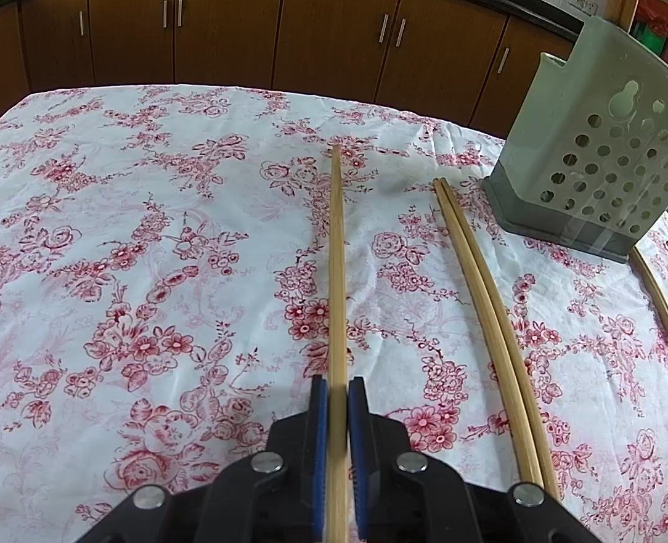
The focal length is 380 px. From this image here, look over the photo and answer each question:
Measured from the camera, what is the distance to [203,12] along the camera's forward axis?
39.98 inches

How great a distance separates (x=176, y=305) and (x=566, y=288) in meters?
0.203

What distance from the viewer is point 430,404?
0.131m

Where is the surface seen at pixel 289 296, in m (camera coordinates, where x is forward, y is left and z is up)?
(0.154, 0.018, -0.010)

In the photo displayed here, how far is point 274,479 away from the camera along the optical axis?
2.80 inches

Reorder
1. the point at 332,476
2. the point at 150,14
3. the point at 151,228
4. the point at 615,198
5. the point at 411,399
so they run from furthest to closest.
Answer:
1. the point at 150,14
2. the point at 615,198
3. the point at 151,228
4. the point at 411,399
5. the point at 332,476

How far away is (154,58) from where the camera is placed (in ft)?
3.689

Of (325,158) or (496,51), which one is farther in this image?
(496,51)

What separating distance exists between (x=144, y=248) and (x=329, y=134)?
153 mm

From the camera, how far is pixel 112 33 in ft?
3.359

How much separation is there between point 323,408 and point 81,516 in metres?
0.088

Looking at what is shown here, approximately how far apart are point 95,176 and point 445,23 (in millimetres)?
1261

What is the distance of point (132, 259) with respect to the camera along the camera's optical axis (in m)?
0.152

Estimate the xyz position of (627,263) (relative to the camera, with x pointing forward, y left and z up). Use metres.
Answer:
(0.230, -0.227, 0.011)

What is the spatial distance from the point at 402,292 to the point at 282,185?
90 mm

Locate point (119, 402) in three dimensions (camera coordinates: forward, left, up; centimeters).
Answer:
(11.0, 7.4, -4.4)

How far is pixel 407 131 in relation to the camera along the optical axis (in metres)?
0.281

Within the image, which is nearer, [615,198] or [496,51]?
[615,198]

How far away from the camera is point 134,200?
7.03 inches

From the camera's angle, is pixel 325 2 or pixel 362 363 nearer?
pixel 362 363

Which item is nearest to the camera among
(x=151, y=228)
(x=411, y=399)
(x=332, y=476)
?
(x=332, y=476)

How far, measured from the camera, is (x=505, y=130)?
1.309 meters

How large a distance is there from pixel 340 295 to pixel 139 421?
9.2cm
